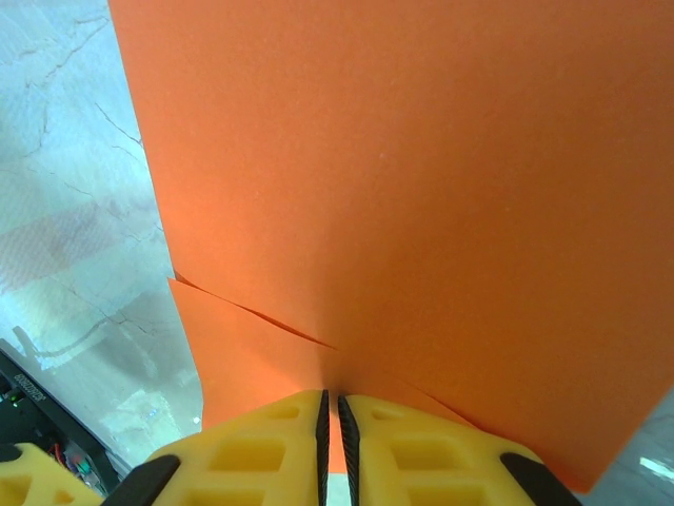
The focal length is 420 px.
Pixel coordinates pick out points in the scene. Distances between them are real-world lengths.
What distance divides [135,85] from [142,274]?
6.0 centimetres

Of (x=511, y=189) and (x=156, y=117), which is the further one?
(x=156, y=117)

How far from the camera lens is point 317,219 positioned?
0.235ft

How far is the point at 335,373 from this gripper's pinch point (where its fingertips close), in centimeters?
1.0

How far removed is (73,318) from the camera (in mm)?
192

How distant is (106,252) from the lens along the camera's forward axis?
0.439 ft

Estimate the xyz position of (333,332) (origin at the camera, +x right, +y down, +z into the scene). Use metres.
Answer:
(0.000, 0.016, 0.083)

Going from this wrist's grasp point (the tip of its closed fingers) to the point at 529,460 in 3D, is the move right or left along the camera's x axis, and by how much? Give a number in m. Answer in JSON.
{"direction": "right", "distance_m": 0.027}

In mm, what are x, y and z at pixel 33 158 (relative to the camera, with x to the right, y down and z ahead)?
(-99, -32, 135)

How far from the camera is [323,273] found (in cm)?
7.7

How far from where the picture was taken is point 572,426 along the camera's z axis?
0.198ft

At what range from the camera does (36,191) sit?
0.482 feet

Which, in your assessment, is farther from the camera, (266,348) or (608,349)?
(266,348)

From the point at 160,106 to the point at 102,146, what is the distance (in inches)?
1.26

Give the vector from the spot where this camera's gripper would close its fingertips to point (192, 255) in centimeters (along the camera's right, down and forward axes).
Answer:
(-3.5, -3.5, 0.7)

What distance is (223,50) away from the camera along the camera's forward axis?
0.067 metres

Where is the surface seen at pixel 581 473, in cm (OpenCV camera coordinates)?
(3.8, 3.4, 6.3)

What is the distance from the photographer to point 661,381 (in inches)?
1.99

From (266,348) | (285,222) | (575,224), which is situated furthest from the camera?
(266,348)

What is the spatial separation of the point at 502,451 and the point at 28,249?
0.205 m

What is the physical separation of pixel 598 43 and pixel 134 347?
167 millimetres

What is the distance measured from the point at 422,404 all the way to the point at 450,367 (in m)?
0.013

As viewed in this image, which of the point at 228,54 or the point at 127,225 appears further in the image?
the point at 127,225

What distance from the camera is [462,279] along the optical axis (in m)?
0.060

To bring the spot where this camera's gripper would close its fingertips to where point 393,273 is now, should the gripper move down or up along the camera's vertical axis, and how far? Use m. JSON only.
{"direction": "up", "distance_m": 0.032}

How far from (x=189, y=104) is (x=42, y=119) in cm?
7.0

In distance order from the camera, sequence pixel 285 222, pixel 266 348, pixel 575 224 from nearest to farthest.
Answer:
pixel 575 224, pixel 285 222, pixel 266 348
